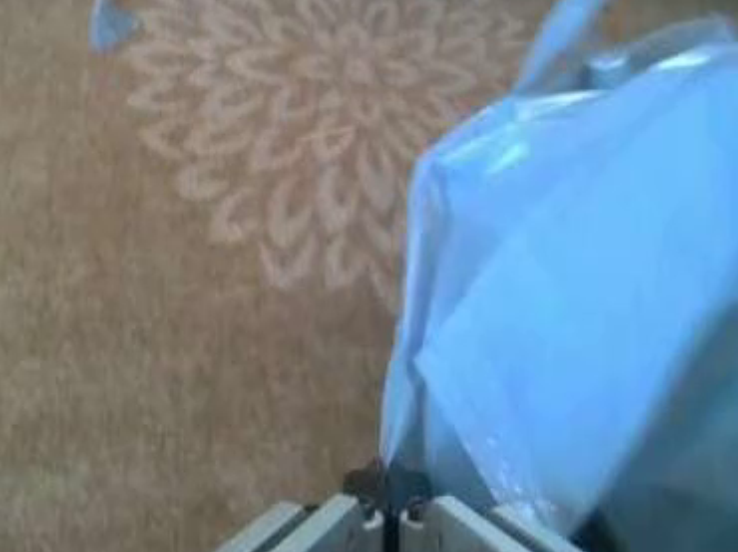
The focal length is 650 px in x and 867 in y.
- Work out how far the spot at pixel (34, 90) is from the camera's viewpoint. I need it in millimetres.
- It's roughly 552 mm from the lens.
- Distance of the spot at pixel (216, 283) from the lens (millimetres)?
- 491 mm, roughly.
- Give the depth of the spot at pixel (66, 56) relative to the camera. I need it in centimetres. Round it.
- About 58 cm from the camera.
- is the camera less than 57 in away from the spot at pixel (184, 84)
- yes
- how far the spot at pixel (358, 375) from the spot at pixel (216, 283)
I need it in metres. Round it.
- roughly 0.12 m
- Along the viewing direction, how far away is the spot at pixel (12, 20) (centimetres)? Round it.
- 59 cm from the camera.
